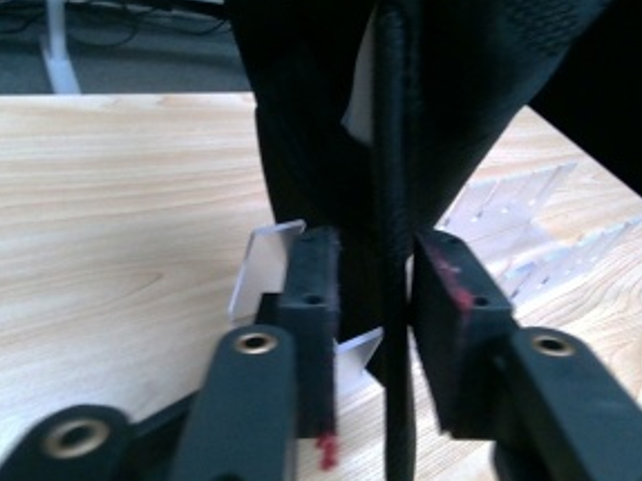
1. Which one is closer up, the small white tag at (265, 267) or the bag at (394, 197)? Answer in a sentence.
I'd say the bag.
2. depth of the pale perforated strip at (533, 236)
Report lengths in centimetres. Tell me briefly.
Roughly 40.9 cm.
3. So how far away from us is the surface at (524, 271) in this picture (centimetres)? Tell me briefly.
26.8 cm from the camera.
